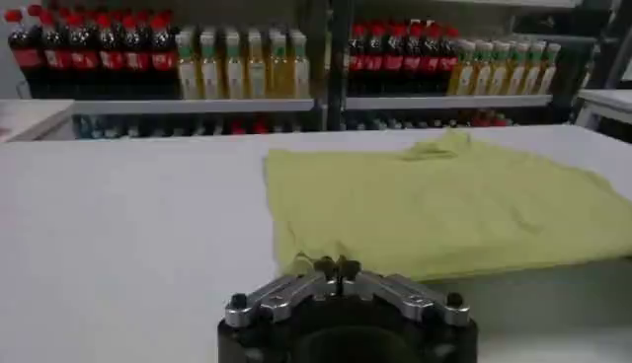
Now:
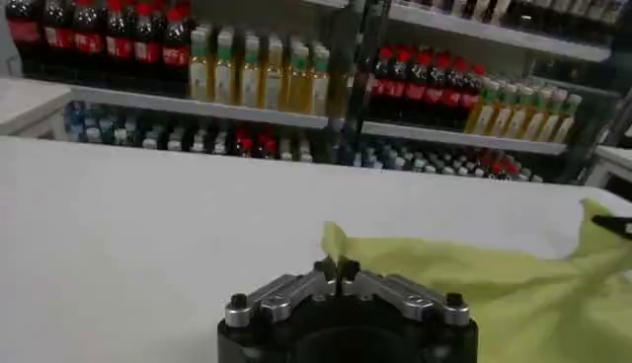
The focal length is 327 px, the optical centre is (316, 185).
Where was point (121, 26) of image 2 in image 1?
[112, 40]
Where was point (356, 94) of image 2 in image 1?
[335, 73]
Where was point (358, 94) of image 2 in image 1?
[337, 73]
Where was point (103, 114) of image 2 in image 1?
[107, 125]
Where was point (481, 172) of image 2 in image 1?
hidden
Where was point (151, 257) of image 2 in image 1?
[153, 212]
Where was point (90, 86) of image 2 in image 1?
[92, 99]
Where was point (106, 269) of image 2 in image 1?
[118, 222]
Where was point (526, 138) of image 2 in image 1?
[510, 93]
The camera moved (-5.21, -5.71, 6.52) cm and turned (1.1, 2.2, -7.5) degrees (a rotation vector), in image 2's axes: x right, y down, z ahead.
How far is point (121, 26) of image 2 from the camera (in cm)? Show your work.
Match in image 1: (112, 40)
Lens distortion: small
Without the rotation = (112, 40) rotated by (-1.1, -2.2, 7.5) degrees = (117, 18)
Disparity in y = 18 − 26 = -8 px, too small to triangulate
Depth ≈ 85.8 cm
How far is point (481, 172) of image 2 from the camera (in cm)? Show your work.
Match in image 1: hidden, so can't triangulate
Depth ≈ 127.1 cm
